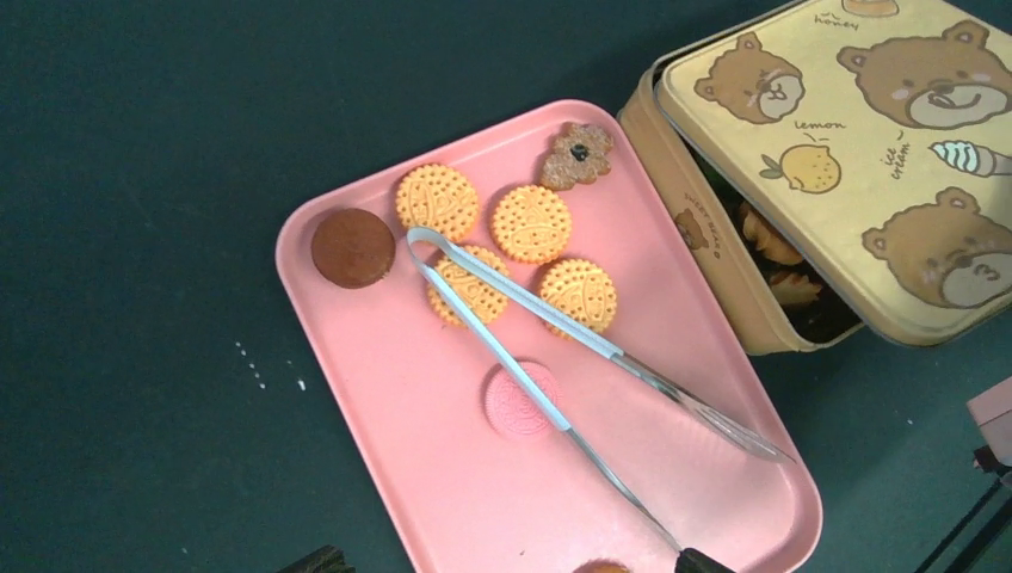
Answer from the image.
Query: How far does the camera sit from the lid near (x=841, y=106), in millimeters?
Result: about 271 mm
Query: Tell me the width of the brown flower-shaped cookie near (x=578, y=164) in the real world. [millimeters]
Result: about 36 mm
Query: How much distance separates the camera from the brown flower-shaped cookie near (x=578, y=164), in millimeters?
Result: about 316 mm
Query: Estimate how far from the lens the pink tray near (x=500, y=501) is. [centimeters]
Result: about 28.3 cm
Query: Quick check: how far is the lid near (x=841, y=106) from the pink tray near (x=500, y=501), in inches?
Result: about 11.0 in
